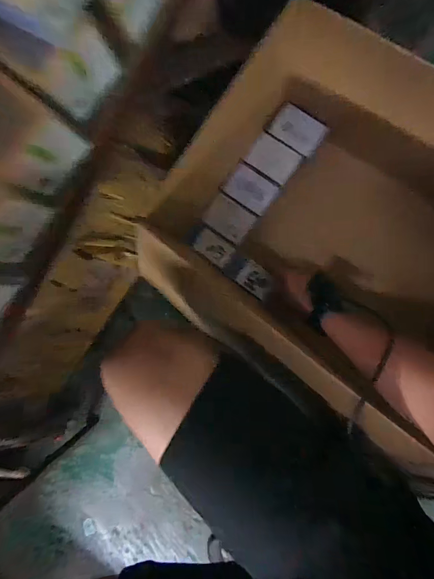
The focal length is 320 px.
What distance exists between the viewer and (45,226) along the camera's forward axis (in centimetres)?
25.1

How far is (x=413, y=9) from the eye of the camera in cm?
62.5

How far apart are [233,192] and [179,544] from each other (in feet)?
2.615

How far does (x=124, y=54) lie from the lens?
0.235 meters

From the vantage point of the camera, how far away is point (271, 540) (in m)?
0.378

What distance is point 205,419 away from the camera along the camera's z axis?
412 millimetres

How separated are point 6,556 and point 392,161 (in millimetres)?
1250

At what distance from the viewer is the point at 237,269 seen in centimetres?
68.2

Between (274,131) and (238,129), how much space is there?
0.088 m

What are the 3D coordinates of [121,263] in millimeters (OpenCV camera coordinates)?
(-176, -53, 591)

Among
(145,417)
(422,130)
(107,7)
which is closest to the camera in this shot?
(107,7)

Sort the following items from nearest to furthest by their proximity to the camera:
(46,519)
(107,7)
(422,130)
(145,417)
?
(107,7)
(145,417)
(422,130)
(46,519)

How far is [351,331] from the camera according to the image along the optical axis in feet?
1.509

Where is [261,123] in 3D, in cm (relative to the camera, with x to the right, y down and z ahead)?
(8.9, -33.9, 62.1)

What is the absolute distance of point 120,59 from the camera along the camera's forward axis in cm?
23.5

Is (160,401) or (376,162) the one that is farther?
(376,162)

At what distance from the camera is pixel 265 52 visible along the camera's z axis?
0.532 metres

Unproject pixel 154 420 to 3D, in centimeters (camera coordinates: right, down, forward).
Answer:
(-7.1, 14.5, 38.3)

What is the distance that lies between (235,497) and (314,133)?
64.3cm

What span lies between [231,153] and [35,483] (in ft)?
2.954

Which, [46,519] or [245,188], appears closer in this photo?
[245,188]

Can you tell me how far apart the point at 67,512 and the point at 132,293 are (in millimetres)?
548

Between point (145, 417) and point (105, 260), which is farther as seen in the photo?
point (105, 260)
